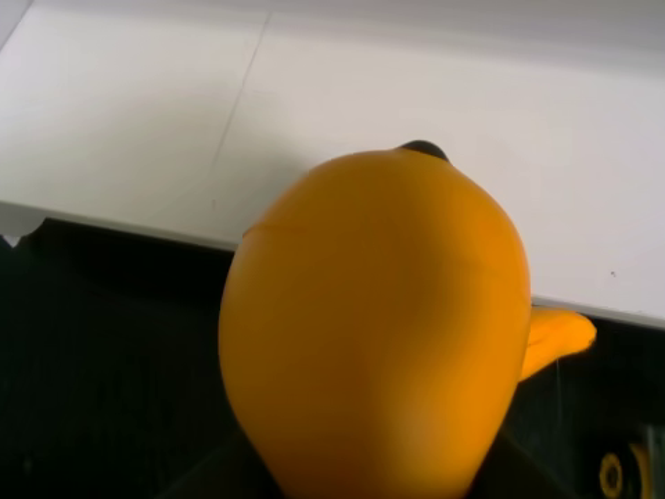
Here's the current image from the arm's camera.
From the lens, the spot at (169, 347) is about 12 inches away.
From the lens, the spot at (588, 384) is about 11 inches away.
From the lens, the spot at (263, 154) is about 9 inches away.
